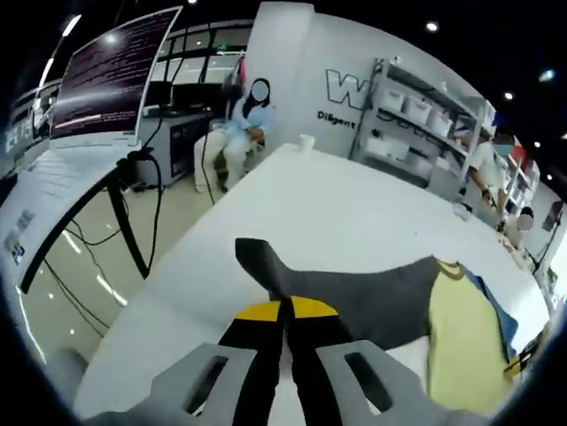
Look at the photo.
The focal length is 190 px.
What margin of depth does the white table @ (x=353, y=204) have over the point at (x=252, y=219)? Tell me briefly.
It's 14.5 centimeters deeper.
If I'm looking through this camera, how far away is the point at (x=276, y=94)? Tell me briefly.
207.9 centimeters or so.
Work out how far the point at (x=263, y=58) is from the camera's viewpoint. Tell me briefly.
Maybe 180.9 centimeters.
